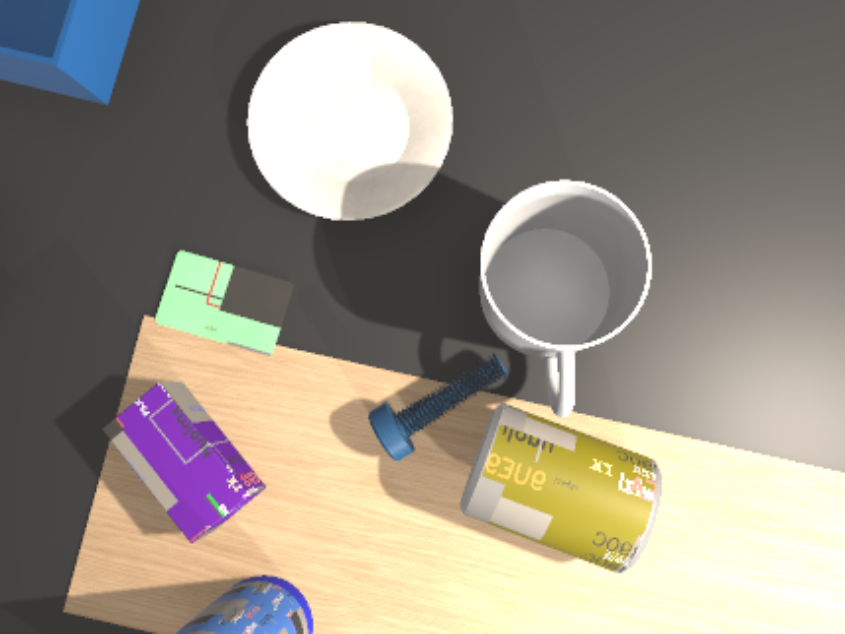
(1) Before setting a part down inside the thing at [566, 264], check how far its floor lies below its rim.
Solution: 10.9 cm
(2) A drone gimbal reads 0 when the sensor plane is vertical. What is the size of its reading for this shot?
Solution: 83 degrees
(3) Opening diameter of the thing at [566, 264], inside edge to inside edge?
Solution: 9.0 cm
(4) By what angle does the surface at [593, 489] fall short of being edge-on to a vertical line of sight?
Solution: 76 degrees
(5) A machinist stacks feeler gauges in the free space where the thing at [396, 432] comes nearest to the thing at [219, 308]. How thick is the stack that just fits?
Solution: 8.3 cm
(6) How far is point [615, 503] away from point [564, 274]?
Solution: 16.3 cm
